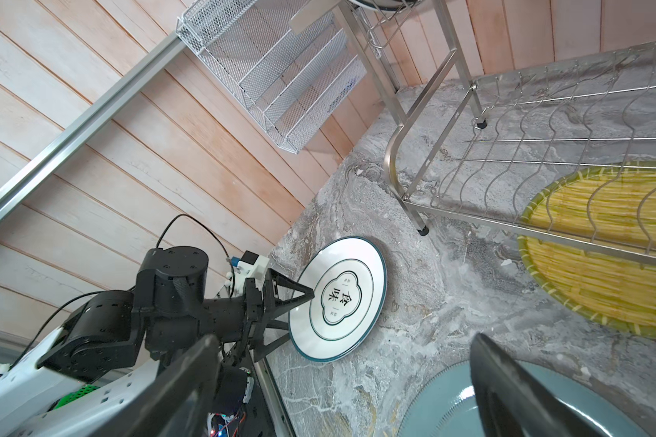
tool tip to the yellow woven-pattern plate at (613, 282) (centimeters): 29.8
